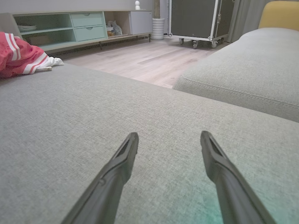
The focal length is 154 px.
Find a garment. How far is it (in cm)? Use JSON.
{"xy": [5, 56], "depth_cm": 26.1}
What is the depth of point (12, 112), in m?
0.188
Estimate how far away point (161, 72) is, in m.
1.497
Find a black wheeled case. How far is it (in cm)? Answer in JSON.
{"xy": [198, 18], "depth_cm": 216.6}
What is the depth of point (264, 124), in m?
0.190
